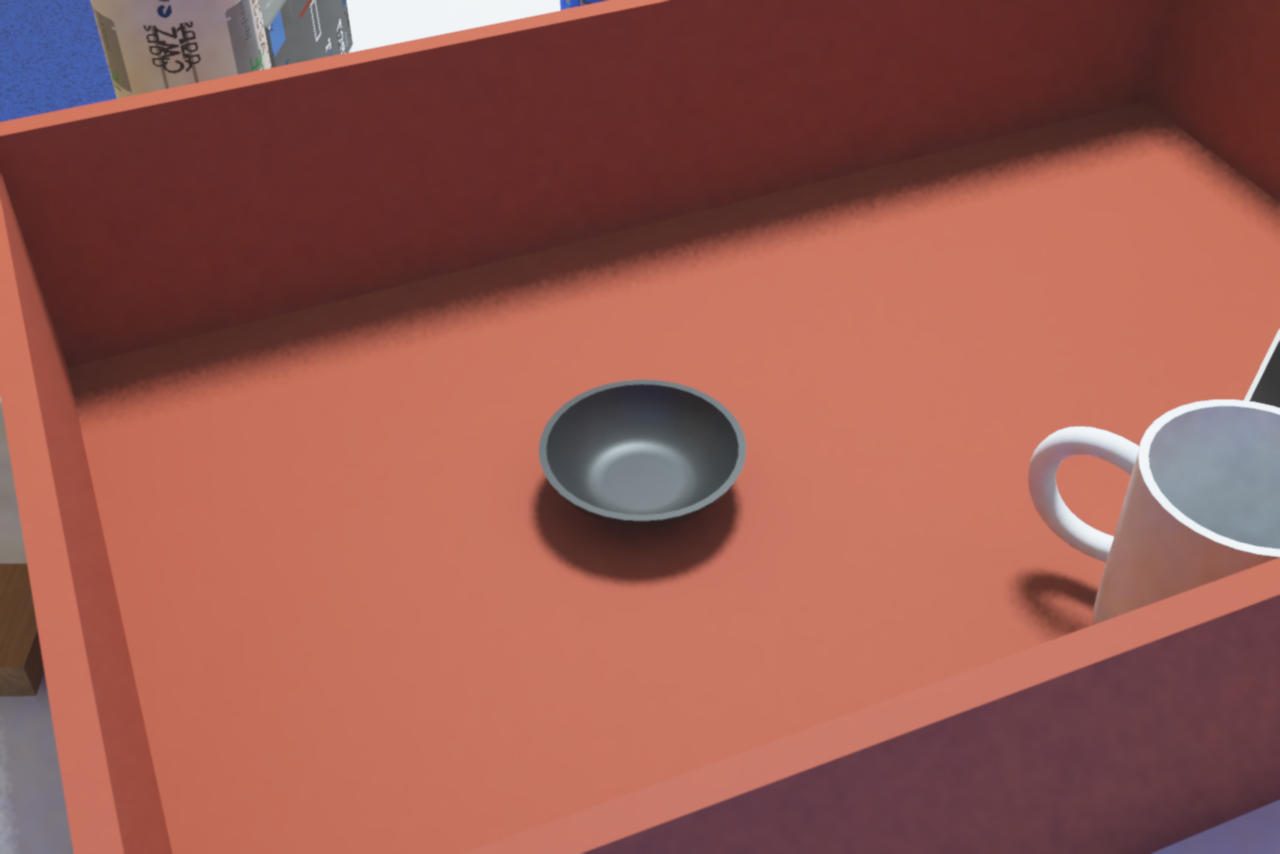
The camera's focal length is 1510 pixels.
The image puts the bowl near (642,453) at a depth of 61.8cm.
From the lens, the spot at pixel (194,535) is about 59.1cm away.
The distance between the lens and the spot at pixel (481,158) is 68.6cm.
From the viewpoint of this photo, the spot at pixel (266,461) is 62.2cm away.
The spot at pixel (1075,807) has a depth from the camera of 44.1cm.
